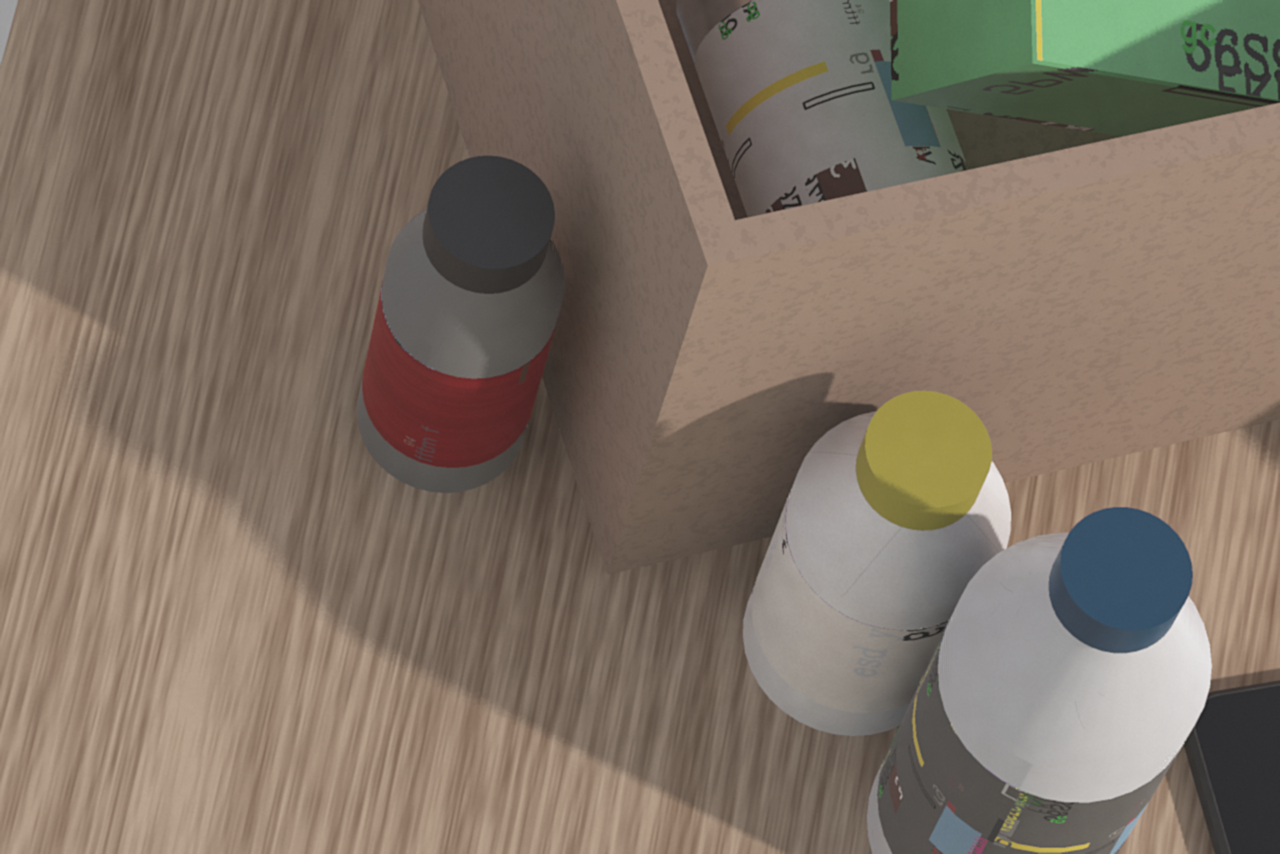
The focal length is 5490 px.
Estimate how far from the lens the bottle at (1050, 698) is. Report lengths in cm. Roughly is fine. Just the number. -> 124
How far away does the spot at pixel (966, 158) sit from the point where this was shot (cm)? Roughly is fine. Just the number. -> 143
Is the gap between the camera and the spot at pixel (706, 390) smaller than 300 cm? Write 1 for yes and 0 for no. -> 1
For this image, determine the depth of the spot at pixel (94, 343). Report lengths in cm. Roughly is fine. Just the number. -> 138
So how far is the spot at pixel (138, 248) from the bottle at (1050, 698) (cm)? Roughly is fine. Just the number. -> 29
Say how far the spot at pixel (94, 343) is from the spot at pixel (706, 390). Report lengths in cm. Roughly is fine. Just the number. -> 18
